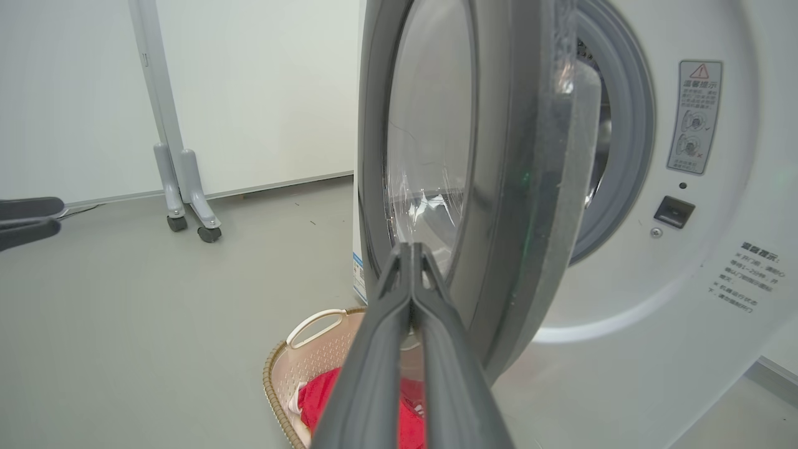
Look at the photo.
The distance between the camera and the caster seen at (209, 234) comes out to 94.0 cm.
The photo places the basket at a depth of 44.1 cm.
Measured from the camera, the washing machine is 24.7 cm away.
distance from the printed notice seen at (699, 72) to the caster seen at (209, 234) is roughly 108.8 cm
